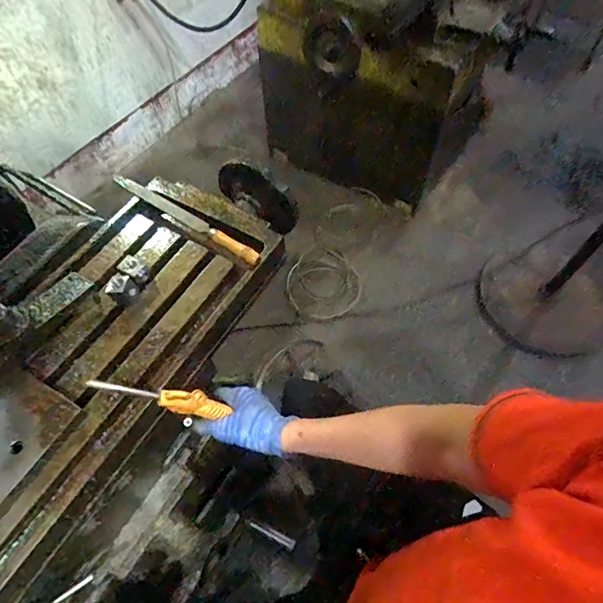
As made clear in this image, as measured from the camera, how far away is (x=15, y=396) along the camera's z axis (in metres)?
0.48

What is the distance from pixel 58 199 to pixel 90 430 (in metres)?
0.39

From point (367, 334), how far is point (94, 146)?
1.38 meters

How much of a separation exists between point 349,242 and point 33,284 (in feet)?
3.76

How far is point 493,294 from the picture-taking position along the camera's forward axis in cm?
118.5

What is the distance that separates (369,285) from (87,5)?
136.9 centimetres

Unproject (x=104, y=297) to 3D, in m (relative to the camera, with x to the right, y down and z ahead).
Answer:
(-0.254, -0.005, 0.557)

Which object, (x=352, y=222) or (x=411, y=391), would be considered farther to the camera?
(x=352, y=222)

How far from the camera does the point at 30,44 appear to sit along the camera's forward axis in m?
1.41

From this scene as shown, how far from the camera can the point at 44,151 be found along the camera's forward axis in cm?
157.3

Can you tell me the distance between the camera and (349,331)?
151.3 cm

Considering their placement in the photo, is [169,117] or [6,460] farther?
[169,117]

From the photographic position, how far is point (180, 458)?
614mm

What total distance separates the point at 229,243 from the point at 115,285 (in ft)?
0.51

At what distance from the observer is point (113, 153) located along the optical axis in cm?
188.7

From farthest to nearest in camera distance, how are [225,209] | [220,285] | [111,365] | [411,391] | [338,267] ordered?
1. [338,267]
2. [411,391]
3. [225,209]
4. [220,285]
5. [111,365]

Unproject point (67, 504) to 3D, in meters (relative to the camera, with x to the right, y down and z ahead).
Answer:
(-0.240, 0.208, 0.443)

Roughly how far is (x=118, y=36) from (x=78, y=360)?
1.59 m

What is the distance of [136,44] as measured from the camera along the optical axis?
169.5cm

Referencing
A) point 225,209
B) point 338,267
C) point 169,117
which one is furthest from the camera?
point 169,117

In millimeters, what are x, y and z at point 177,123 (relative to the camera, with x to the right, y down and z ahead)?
(-594, -851, 2065)

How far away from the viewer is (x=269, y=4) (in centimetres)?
139.1
